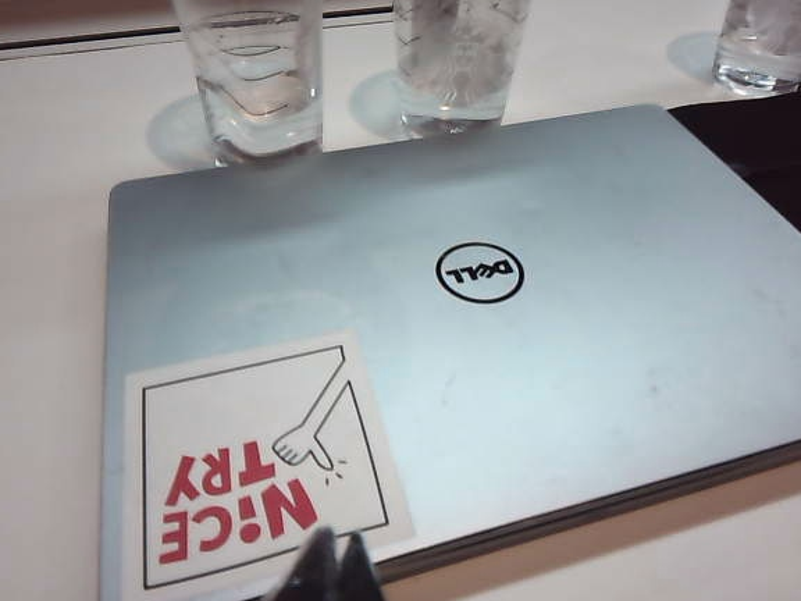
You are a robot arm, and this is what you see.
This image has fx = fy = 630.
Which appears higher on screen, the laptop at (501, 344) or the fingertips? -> In the shot, the laptop at (501, 344) appears higher than the fingertips.
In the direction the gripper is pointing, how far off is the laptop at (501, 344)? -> Looks like 0.154 meters.
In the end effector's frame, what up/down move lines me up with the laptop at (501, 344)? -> Shift 0.061 meters down.
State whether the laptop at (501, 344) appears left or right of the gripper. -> From what I can see, right.
